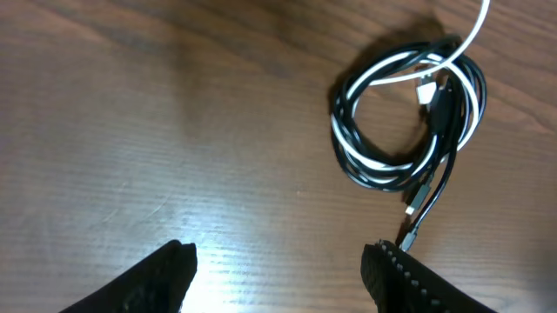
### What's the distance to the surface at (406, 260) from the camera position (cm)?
7.6 cm

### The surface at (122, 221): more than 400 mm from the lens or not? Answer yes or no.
no

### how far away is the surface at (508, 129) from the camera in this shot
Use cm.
24.8 cm

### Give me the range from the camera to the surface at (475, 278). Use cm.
27.9 cm

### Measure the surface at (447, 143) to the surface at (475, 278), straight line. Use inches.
6.5 in

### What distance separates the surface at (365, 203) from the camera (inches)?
8.8 in

